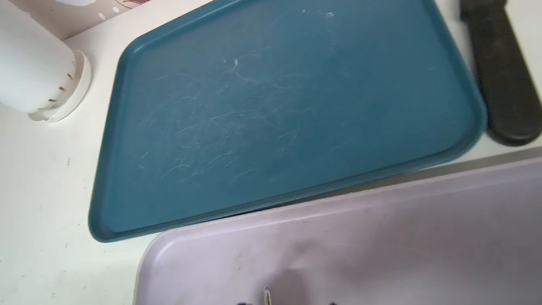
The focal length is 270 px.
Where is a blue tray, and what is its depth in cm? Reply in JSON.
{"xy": [304, 89], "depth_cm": 26.3}
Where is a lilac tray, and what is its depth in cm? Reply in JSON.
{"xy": [496, 277], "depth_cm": 16.7}
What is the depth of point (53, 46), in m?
0.365
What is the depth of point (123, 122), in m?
0.339
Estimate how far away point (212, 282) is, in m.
0.228
